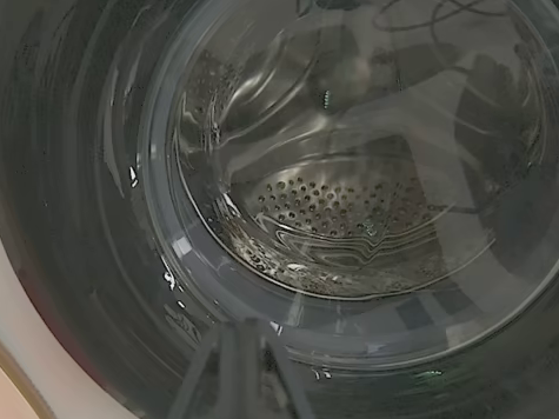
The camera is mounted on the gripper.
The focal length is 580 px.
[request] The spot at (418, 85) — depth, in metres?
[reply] around 0.367 metres
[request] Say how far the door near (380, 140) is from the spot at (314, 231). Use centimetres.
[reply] around 8.1 centimetres
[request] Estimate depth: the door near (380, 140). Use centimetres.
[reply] around 38.6 centimetres
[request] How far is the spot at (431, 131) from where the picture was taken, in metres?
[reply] around 0.377 metres
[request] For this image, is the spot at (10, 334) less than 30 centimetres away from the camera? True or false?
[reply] false
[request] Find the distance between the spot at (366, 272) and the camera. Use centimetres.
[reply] around 42.5 centimetres
